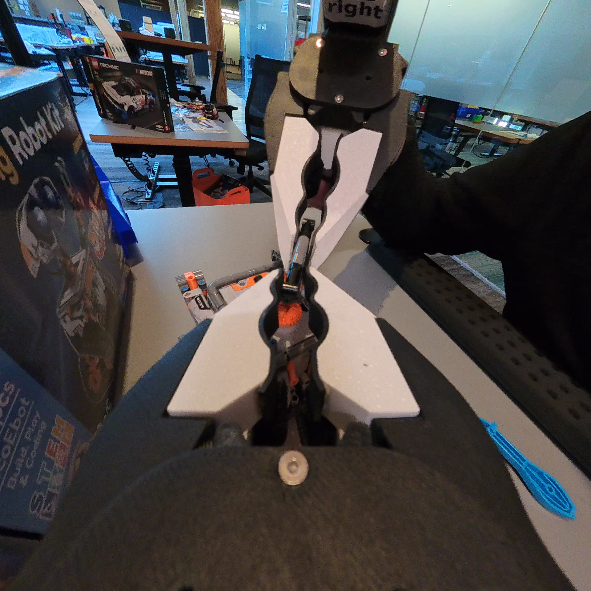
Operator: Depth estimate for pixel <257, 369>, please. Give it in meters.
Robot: 0.074
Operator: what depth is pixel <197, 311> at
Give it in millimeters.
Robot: 195
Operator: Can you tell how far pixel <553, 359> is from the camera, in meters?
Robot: 0.308
